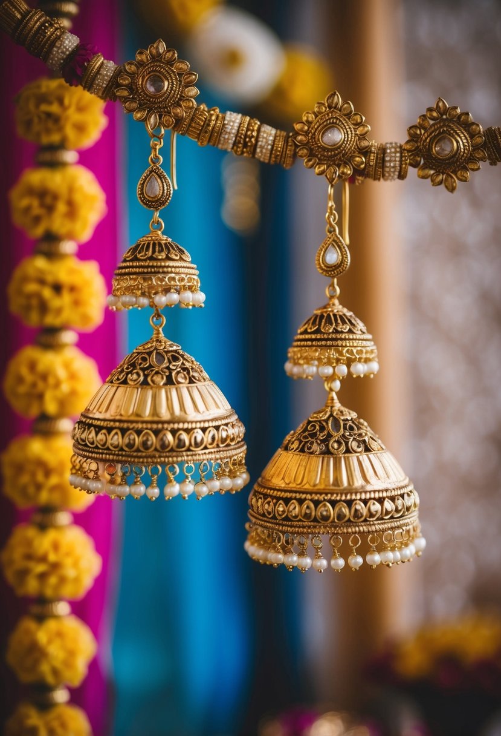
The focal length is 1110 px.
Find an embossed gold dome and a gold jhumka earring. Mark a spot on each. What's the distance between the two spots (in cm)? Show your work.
Embossed gold dome: at (159, 428), depth ≈ 21.7 cm
Gold jhumka earring: at (333, 438), depth ≈ 22.4 cm
Difference across the image ≈ 3.5 cm
Depth difference = 22.4 − 21.7 = 0.7 cm
Straight-line distance = √(difference across the image² + depth difference²) = √(3.5² + 0.7²) = 3.6 cm
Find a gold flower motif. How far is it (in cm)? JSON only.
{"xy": [445, 146], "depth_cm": 22.6}
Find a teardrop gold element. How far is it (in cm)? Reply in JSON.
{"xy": [333, 256], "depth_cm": 23.2}
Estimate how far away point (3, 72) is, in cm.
30.6
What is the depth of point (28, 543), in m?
0.27
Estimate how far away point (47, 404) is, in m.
0.26
